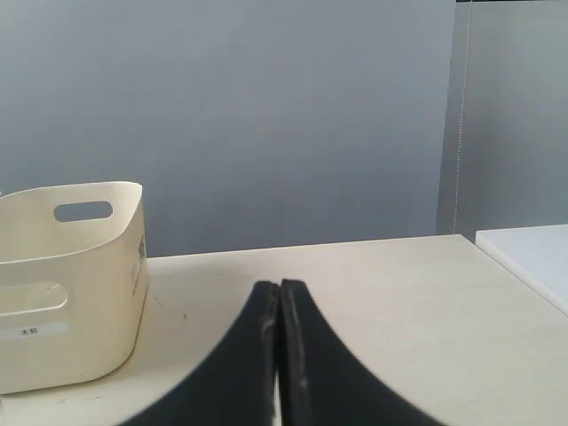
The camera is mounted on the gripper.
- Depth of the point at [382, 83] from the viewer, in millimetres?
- Around 886 millimetres.
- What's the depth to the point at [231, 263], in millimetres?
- It's 660 millimetres away.
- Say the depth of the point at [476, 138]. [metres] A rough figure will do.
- I'd say 0.93 metres.
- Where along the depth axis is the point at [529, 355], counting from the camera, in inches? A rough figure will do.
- Its depth is about 18 inches.
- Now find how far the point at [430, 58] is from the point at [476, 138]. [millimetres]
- Approximately 197 millimetres.
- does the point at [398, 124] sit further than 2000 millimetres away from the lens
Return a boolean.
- false
